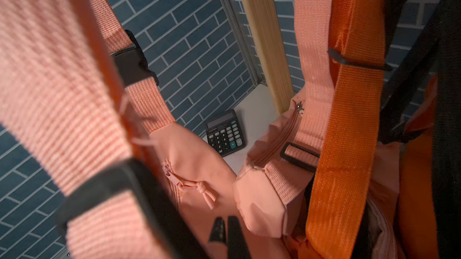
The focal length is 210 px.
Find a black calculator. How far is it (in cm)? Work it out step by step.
Location: (223, 129)
Opposite edges: (217, 115), (231, 153)
Size in the image = √((231 − 217)² + (153 − 115)²) = 40 px
Physical size ≈ 13.9 cm
Distance from the camera = focal length × physical size ÷ size in the image = 210 × 13.9 ÷ 40 = 73.0 cm
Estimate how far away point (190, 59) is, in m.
0.691
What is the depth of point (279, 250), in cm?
12.4
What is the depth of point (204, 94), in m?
0.766
